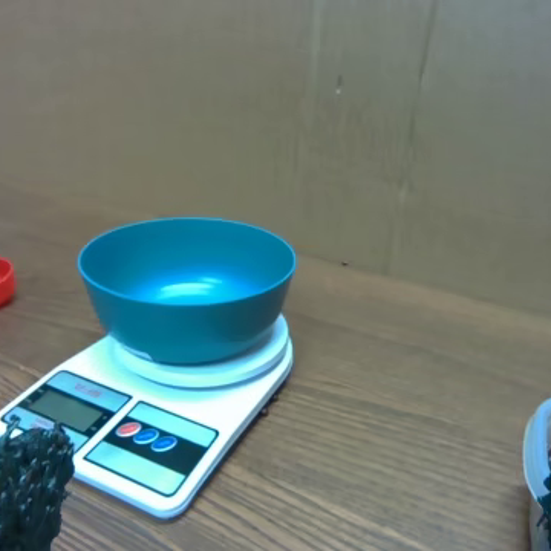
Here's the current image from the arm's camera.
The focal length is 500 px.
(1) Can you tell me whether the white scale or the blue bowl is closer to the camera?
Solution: the white scale
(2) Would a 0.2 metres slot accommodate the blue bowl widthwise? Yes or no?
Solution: yes
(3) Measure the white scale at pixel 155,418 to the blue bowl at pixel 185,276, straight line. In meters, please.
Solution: approx. 0.154 metres
